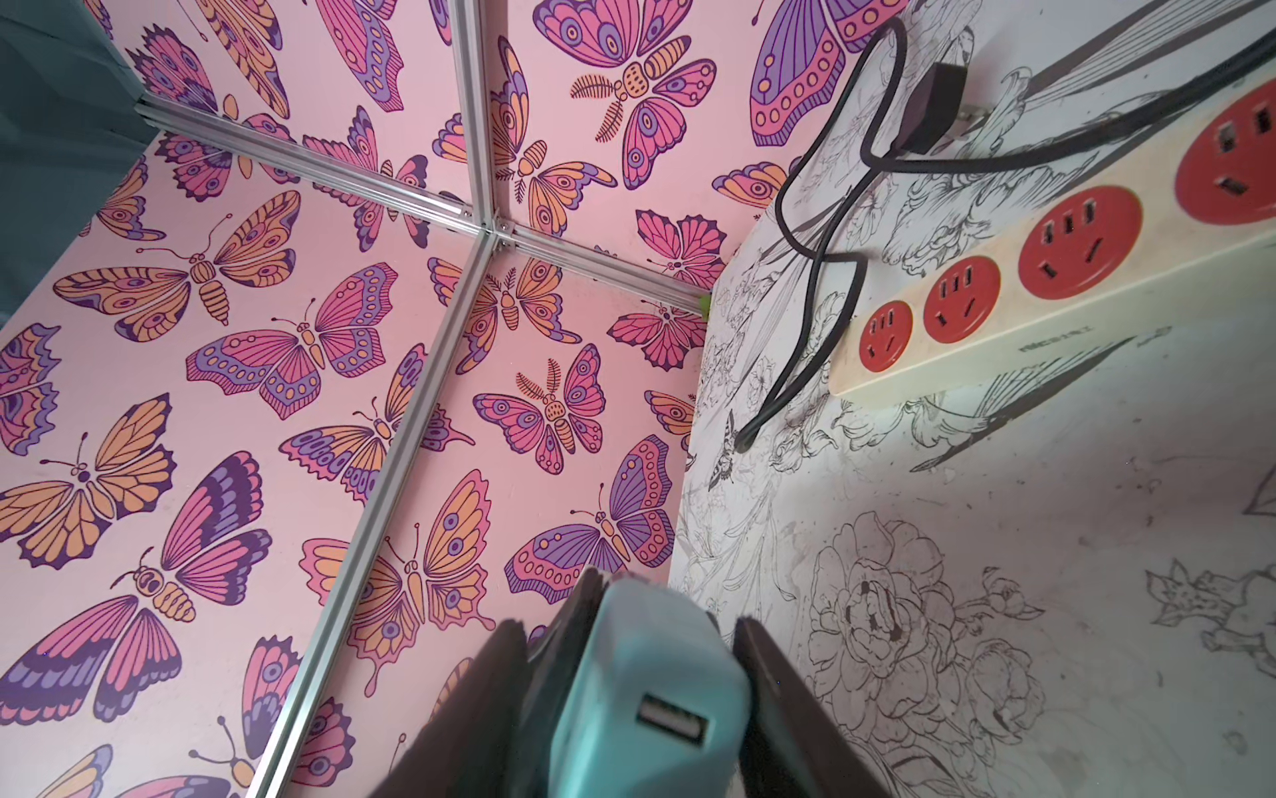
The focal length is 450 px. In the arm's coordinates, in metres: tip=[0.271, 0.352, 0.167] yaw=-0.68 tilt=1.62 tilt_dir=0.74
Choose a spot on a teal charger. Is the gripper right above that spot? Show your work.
Teal charger: pixel (642, 677)
Going straight down, the gripper lands: below the picture
Offset right in the picture ~ 0.014 m
Offset up in the picture ~ -0.019 m (measured parallel to the ground, though from here the point appears above the landing spot)
Picture right, in the arm's axes = (cos(yaw), sin(yaw)) = (cos(-0.68), sin(-0.68)) = (0.778, -0.629)
Picture up, in the arm's axes = (-sin(yaw), cos(yaw)) = (0.629, 0.778)
Move = offset right * picture right + offset up * picture up = 0.014 * (0.778, -0.629) + (-0.019) * (0.629, 0.778) = (-0.001, -0.024) m
New position = tip + move = (0.271, 0.352) + (-0.001, -0.024) = (0.270, 0.328) m
Distance to move = sqrt((-0.001)**2 + (-0.024)**2) = 0.024 m
Lined up (within 0.02 m)? 0.024 >= 0.02, so no
